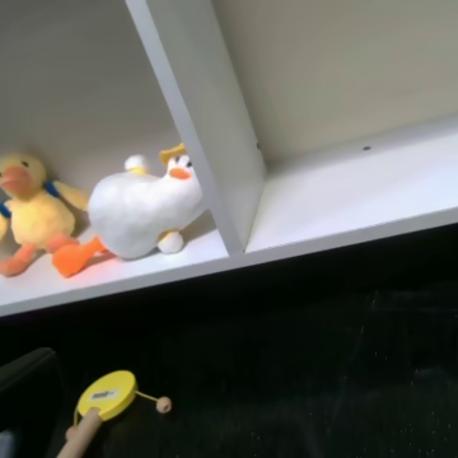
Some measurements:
- the rattle at (111, 401) along-axis distance ahead of gripper: 15.9 cm
- gripper aim correction toward the rattle at (111, 401): left: 12.6 cm, then down: 21.0 cm
